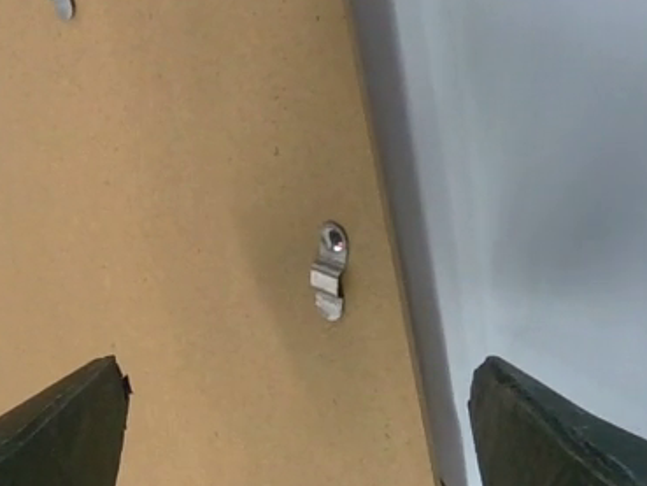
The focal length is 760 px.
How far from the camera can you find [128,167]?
0.672ft

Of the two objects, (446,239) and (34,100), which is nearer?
(446,239)

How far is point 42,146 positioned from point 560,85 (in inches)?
6.01

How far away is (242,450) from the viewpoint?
0.213m

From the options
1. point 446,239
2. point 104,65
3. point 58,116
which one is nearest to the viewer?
point 446,239

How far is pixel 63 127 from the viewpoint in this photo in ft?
0.717

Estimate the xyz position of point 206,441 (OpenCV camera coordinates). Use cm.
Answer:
(-3.5, 5.9, 22.3)

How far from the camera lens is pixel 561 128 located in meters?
0.154

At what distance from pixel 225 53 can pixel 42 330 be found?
0.142m

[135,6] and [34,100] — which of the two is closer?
[135,6]

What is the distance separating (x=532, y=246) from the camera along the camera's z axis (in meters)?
0.164

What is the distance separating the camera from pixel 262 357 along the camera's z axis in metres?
0.194

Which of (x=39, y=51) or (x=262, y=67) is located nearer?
(x=262, y=67)

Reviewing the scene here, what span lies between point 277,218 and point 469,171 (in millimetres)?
44

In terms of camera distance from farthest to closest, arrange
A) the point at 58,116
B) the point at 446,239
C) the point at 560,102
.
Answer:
the point at 58,116, the point at 446,239, the point at 560,102

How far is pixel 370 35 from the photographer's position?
6.77 inches

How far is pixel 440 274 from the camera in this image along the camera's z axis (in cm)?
18.0

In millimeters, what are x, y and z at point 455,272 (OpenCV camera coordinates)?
(30, 7, 178)

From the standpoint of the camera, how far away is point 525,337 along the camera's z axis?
0.171 metres

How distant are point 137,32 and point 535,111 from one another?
97mm

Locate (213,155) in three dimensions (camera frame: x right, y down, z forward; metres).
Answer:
(-0.027, -0.021, 0.183)

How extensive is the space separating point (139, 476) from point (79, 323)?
0.057m

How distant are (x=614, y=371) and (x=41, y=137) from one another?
0.563 feet
